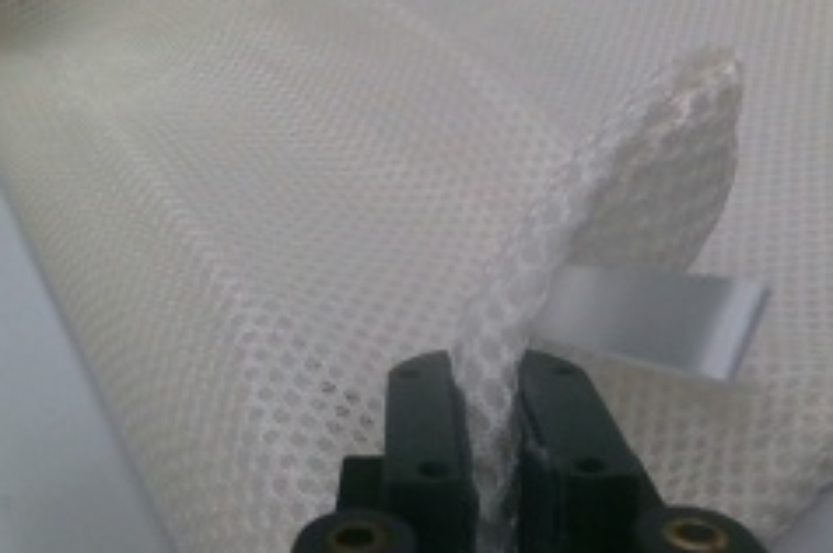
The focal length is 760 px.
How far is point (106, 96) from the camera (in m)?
0.269
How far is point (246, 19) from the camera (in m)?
0.292
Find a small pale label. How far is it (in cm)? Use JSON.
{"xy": [656, 323], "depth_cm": 13.1}
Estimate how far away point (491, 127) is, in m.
0.222
